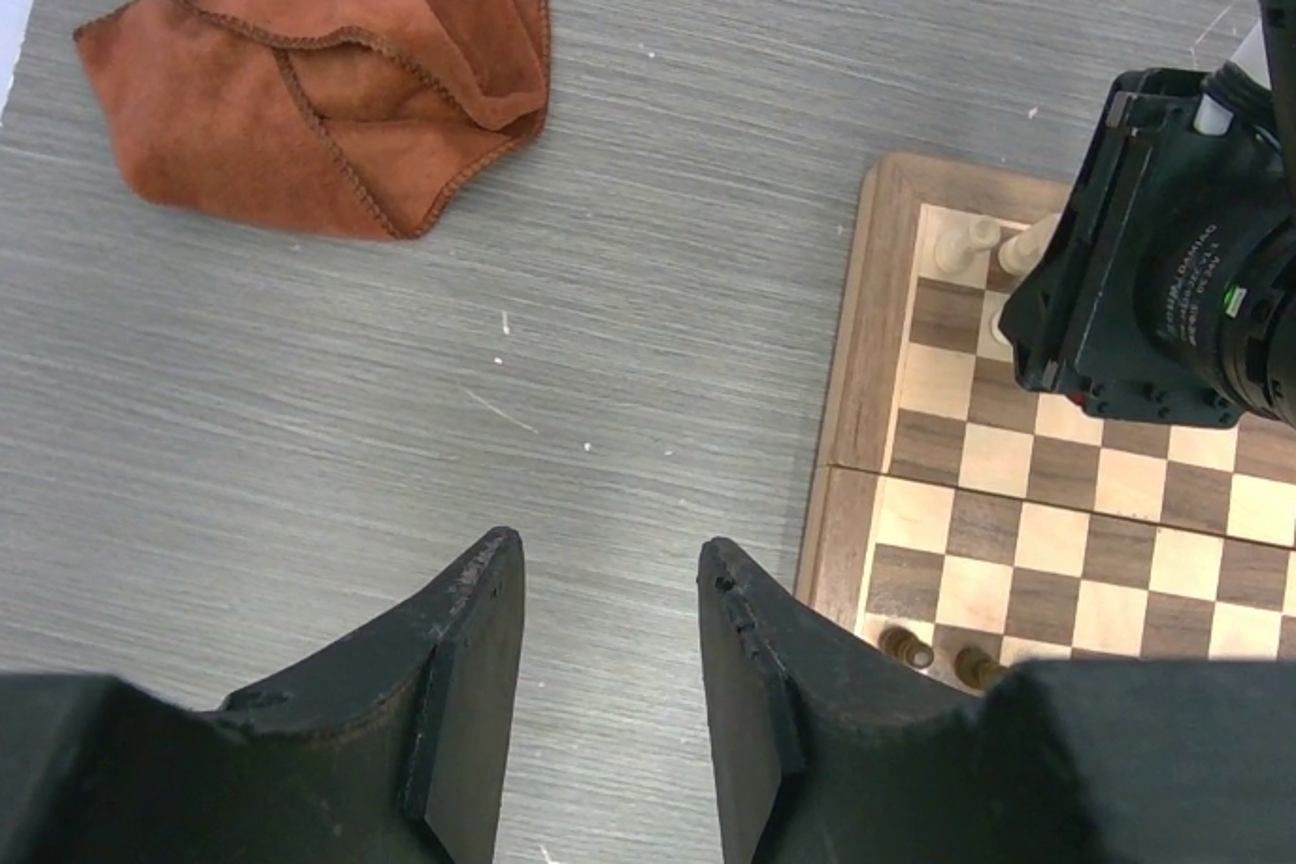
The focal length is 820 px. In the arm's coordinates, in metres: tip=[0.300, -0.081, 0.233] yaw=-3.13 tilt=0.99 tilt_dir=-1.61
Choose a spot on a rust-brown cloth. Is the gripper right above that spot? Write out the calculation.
Rust-brown cloth: at (331, 95)
Where the gripper would land: (578, 554)
Error right in the picture ≈ -0.104 m
Error up in the picture ≈ 0.186 m
Picture right, in the arm's axes = (cos(yaw), sin(yaw)) = (cos(-3.13), sin(-3.13)) = (-1.000, -0.012)
Picture up, in the arm's axes = (-sin(yaw), cos(yaw)) = (0.012, -1.000)
Move = error right × picture right + error up × picture up = -0.104 × (-1.000, -0.012) + 0.186 × (0.012, -1.000) = (0.106, -0.185) m
Target = tip + move = (0.300, -0.081) + (0.106, -0.185) = (0.406, -0.266) m
Distance to move = √(0.106² + (-0.185)²) = 0.213 m
Lined up (within 0.02 m)? 0.213 ≥ 0.02, so no
